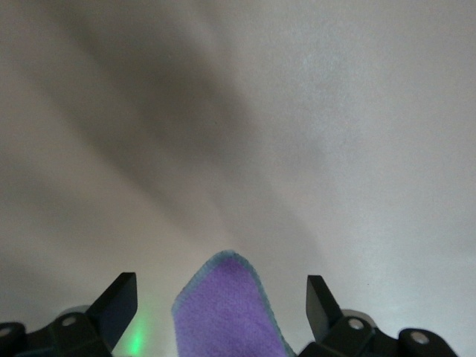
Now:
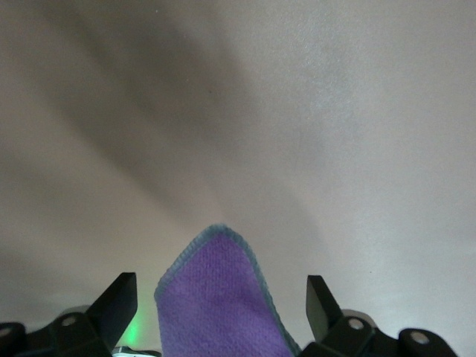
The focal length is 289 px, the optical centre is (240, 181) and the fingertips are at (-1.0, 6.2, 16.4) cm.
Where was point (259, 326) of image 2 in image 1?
[263, 338]
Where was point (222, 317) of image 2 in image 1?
[230, 330]
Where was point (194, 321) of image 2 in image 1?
[207, 334]
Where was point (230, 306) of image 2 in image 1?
[238, 320]
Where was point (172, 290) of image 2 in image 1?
[188, 306]
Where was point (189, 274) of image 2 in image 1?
[202, 293]
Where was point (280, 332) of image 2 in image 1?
[280, 343]
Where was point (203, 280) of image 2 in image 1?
[214, 298]
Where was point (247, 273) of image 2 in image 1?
[252, 292]
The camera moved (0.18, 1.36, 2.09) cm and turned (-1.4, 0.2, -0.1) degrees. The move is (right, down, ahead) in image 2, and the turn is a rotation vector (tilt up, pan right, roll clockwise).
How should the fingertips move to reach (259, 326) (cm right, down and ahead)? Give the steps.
Same point in image 1: (263, 338)
Lens distortion: small
Without the rotation = (263, 338) rotated by (1.4, -0.2, 0.1) degrees = (261, 329)
Disparity in y = 329 - 326 = 3 px, too small to triangulate
Estimated depth ≈ 14.5 cm
Right of the camera = (x - centre x) * depth / focal length = (259 - 240) * 14.5 / 289 = 1.0 cm
Down from the camera = (y - centre y) * depth / focal length = (326 - 181) * 14.5 / 289 = 7.3 cm
Offset = (right, down, depth) - fingertips = (1.0, 7.3, 14.5) - (-1.0, 6.2, 16.4) = (2.0, 1.1, -1.9) cm
Between the fingers? maybe
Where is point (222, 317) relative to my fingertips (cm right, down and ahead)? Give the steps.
Same point in image 1: (230, 330)
Lens distortion: small
Without the rotation = (230, 330) rotated by (1.4, -0.2, 0.1) degrees = (229, 321)
Disparity in x = 229 - 222 = 7 px, too small to triangulate
Estimated depth ≈ 14.7 cm
Right of the camera = (x - centre x) * depth / focal length = (222 - 240) * 14.7 / 289 = -0.9 cm
Down from the camera = (y - centre y) * depth / focal length = (317 - 181) * 14.7 / 289 = 6.9 cm
Offset = (right, down, depth) - fingertips = (-0.9, 6.9, 14.7) - (-1.0, 6.2, 16.4) = (0.1, 0.7, -1.7) cm
Between the fingers? yes
